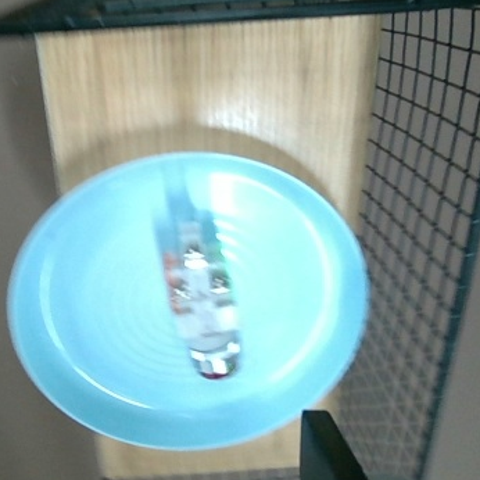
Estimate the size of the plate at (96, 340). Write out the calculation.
True span: about 18.5 cm
Edge pixels: (9, 301), (366, 301)
Span in the image = 366 - 9 = 357 px
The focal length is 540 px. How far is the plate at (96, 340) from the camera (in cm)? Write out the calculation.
Distance = focal length * true span / span in the image = 540 * 18.5 / 357 = 28.0 cm
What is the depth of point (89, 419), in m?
0.314
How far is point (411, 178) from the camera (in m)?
0.438
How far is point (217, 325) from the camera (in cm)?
26.1
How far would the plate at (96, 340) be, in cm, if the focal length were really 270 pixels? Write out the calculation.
Distance = focal length * true span / span in the image = 270 * 18.5 / 357 = 14.0 cm
